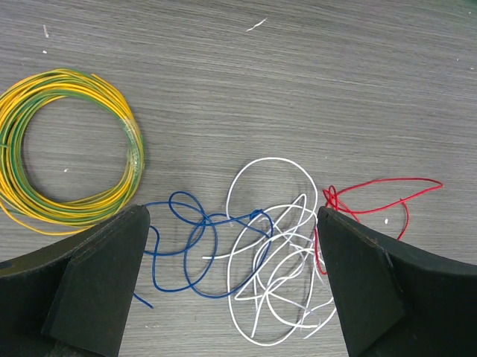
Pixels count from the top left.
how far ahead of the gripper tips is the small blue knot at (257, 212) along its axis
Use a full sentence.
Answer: Along the gripper's pointing direction, the small blue knot at (257, 212) lies ahead of the fingertips by 3 in.
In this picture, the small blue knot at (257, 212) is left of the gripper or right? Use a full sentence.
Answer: With the gripper as reference, the small blue knot at (257, 212) sits to the right.
